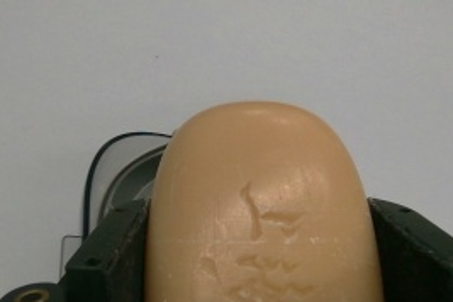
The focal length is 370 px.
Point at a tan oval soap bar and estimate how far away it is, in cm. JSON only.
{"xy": [265, 301], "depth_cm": 7.4}
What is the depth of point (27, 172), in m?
0.20
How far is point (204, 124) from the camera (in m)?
0.10
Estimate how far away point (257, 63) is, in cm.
25.5
